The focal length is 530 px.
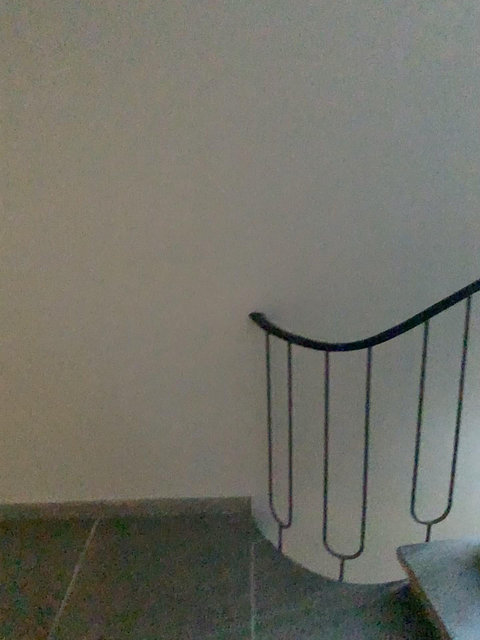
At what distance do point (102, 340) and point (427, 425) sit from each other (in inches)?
54.4

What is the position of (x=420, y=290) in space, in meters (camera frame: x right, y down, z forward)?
(0.70, -0.09, 2.07)

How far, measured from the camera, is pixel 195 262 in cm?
204

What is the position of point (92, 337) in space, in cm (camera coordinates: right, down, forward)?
(-59, 10, 213)

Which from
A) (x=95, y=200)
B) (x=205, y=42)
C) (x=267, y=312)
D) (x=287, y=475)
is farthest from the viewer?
(x=287, y=475)

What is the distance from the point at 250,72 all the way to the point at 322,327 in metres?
0.98

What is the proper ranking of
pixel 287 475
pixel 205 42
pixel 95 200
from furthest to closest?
pixel 287 475 → pixel 95 200 → pixel 205 42

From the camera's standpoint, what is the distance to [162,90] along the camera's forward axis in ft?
6.10

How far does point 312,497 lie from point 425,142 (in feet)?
5.02

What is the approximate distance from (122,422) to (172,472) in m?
0.31

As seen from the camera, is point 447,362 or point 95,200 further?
point 447,362

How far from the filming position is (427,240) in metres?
2.01

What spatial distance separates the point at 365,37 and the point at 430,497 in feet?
6.07

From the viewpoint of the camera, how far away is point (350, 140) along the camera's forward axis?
6.26 ft

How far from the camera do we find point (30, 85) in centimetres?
186

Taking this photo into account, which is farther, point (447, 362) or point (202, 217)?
point (447, 362)

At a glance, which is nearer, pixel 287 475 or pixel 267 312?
pixel 267 312

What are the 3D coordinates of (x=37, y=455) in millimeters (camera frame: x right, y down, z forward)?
(-866, 611, 2287)

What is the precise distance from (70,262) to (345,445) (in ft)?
4.47

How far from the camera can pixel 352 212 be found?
1.98 m

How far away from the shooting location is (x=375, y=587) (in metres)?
1.92

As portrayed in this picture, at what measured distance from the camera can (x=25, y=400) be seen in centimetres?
221

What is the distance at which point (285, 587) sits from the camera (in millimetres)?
1921
